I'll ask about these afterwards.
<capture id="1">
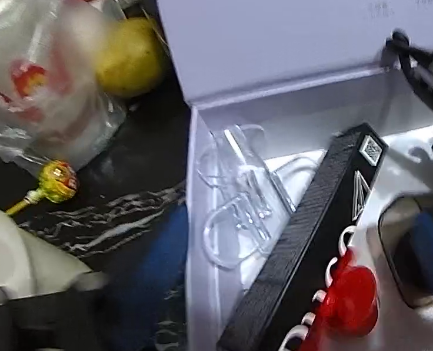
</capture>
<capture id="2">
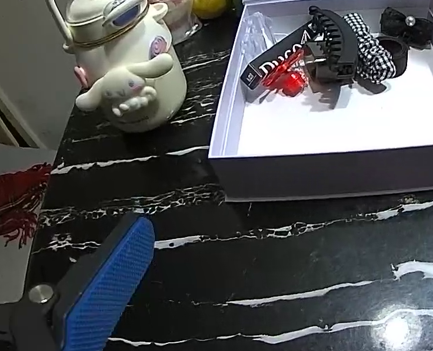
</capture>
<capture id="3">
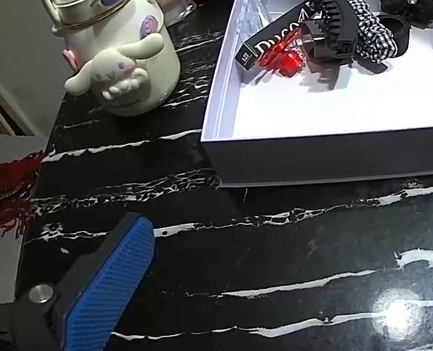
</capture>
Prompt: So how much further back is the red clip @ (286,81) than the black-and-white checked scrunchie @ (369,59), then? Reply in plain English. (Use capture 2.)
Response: The red clip @ (286,81) is more remote from the camera than the black-and-white checked scrunchie @ (369,59) by 5 centimeters.

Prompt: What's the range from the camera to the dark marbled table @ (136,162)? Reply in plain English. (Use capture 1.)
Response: The dark marbled table @ (136,162) has a depth from the camera of 24 centimeters.

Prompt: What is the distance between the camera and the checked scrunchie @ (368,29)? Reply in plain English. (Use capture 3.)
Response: Measured from the camera, the checked scrunchie @ (368,29) is 28 centimeters away.

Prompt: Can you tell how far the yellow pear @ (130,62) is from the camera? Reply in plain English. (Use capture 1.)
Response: The yellow pear @ (130,62) appears at a camera distance of 23 centimeters.

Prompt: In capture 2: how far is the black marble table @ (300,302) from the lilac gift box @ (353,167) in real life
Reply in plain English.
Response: The real-world distance between the lilac gift box @ (353,167) and the black marble table @ (300,302) is approximately 10 centimeters.

